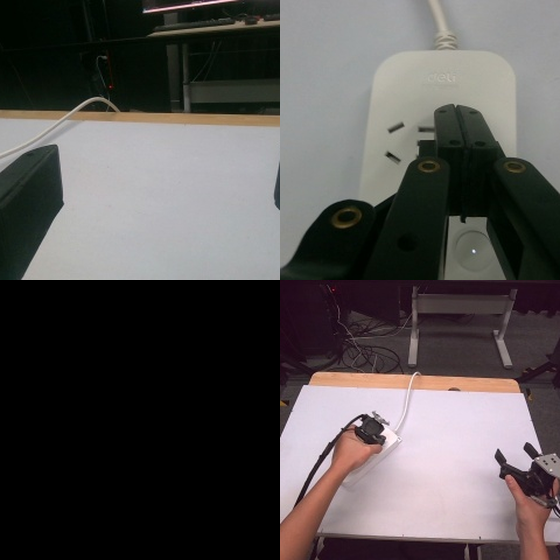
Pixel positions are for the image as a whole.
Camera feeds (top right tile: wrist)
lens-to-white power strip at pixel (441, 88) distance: 4.7 in
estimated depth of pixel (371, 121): 4.9 in
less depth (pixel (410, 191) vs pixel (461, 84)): Pixel (410, 191)
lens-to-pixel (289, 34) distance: 7.3 in
